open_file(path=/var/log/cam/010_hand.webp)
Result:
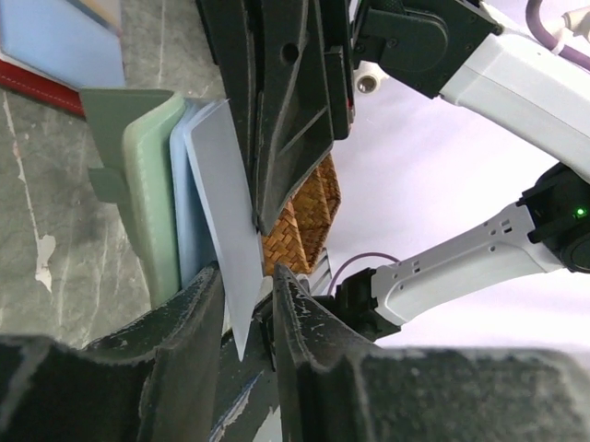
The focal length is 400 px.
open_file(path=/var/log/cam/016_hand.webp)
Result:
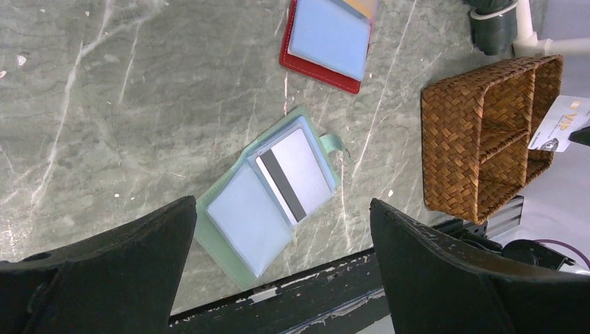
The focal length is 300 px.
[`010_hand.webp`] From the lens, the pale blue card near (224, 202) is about 0.147 m away.
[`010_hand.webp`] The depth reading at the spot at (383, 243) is 0.828 m.
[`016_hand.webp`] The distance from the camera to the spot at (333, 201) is 0.354 m.
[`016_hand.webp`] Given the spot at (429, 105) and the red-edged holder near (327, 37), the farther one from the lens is the spot at (429, 105).
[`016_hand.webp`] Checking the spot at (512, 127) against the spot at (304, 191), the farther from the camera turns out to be the spot at (512, 127).
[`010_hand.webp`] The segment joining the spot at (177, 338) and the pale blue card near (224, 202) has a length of 0.077 m.
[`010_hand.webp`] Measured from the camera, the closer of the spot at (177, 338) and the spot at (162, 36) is the spot at (177, 338).
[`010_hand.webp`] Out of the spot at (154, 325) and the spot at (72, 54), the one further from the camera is the spot at (72, 54).
